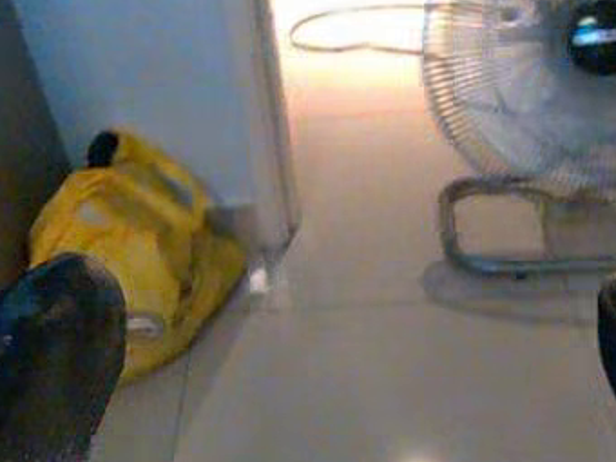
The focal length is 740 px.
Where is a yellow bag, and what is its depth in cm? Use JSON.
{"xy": [136, 241], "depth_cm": 92.5}
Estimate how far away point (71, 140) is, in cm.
109.0
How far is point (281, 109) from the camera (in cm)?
107.8
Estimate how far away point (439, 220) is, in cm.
121.2
